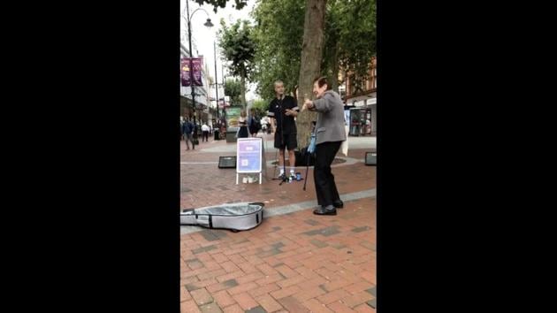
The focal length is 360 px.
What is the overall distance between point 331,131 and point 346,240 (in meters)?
1.51

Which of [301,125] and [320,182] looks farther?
[301,125]

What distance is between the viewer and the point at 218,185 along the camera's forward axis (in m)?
7.19

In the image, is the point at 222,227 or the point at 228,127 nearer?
the point at 222,227

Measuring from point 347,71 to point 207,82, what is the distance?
36.5 metres

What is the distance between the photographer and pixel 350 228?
4.08m

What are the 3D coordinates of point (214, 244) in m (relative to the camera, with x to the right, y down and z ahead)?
(-0.65, 0.90, 3.70)

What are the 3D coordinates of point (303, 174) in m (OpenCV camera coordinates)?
(0.57, 0.41, 8.27)

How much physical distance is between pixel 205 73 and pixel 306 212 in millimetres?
57622

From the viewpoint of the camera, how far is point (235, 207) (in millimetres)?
4578

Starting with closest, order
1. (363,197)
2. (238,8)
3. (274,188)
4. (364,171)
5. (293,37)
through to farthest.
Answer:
(363,197), (274,188), (364,171), (238,8), (293,37)

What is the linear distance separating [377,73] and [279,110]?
6272mm

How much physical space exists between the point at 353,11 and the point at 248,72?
37.3 feet

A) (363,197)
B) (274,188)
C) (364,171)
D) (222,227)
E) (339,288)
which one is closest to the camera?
(339,288)

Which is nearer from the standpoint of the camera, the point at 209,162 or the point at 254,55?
the point at 209,162

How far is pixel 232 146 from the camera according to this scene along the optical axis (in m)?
20.1

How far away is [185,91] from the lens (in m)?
33.8

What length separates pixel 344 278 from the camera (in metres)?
2.83

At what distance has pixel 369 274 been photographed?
2.88m

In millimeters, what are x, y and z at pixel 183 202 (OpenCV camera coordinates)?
(-1492, 729, 5699)

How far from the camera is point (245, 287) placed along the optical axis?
2742mm

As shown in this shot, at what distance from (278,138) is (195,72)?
14.4 meters

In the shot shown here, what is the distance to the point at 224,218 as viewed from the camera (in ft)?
13.6
